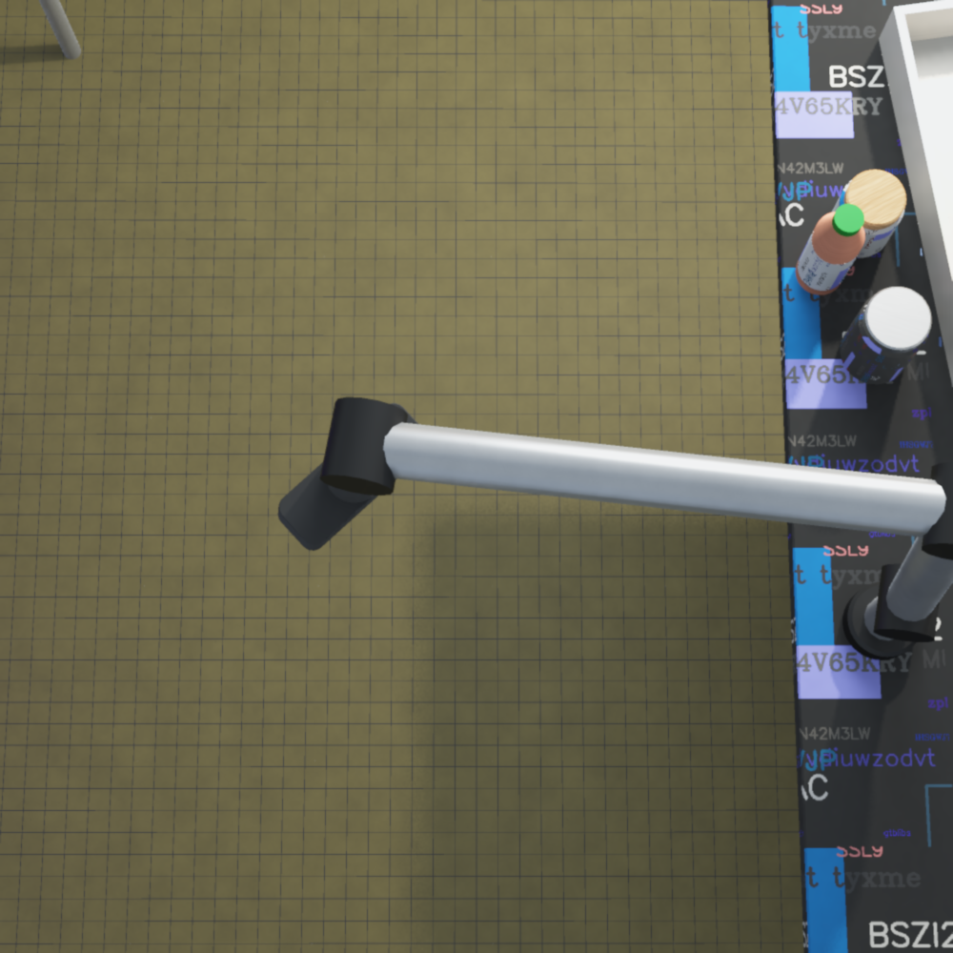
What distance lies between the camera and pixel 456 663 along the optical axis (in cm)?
279.2

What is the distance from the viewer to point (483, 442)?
1455mm

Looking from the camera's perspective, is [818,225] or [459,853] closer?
[818,225]

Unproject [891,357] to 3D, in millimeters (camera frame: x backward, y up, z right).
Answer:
(-1891, 119, 418)

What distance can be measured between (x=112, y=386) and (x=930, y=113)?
53.78 inches

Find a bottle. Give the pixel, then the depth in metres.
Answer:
[831, 250], 1.896 metres

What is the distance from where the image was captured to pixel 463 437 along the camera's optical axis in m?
1.458

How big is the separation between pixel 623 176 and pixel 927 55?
0.932m

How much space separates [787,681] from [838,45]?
3.470ft

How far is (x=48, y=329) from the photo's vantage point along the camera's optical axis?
2.906 meters

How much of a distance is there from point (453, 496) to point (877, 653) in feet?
3.483

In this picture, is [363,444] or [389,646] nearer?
[363,444]

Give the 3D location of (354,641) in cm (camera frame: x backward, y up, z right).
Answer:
(-279.9, -24.6, -18.1)

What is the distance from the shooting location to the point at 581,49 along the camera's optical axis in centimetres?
301.6

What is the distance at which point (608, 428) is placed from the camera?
9.432 feet

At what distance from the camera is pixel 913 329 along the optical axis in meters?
1.877

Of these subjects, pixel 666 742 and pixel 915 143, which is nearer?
pixel 915 143

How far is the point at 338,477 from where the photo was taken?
146.0 centimetres
